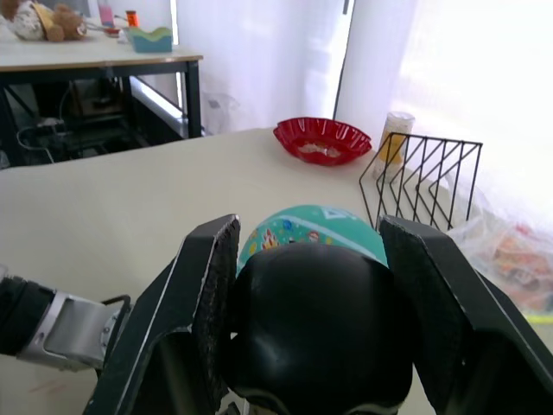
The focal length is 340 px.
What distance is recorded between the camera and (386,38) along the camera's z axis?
2.885ft

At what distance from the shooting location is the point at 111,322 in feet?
1.026

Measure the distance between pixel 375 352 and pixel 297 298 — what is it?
0.018m

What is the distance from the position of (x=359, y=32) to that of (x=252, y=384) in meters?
1.048

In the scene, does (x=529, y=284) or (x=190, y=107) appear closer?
(x=529, y=284)

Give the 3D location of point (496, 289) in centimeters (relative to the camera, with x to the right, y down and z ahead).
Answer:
(4.1, 1.6, 6.3)

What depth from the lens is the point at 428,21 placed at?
30.75 inches

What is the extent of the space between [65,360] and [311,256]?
12.11 inches

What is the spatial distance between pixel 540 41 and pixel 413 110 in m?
0.286

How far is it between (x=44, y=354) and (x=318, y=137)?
0.783m

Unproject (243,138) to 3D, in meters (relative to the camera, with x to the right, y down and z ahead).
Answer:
(-0.089, -0.178, 0.908)

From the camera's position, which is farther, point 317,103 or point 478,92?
point 317,103

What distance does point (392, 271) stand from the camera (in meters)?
0.088

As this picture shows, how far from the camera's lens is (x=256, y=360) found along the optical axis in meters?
0.066

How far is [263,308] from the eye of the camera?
7.1cm

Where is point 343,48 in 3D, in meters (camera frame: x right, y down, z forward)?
(0.201, -0.470, 1.011)

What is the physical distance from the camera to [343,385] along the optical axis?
6.2 cm

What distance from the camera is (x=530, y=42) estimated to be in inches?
24.87

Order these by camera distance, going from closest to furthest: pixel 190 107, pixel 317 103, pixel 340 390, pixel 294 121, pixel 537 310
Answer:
pixel 340 390 → pixel 537 310 → pixel 294 121 → pixel 317 103 → pixel 190 107

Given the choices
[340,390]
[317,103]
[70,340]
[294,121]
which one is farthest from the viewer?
[317,103]

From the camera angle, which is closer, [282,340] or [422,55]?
[282,340]

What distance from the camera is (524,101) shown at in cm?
66.0

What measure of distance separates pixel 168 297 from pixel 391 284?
5.2 centimetres
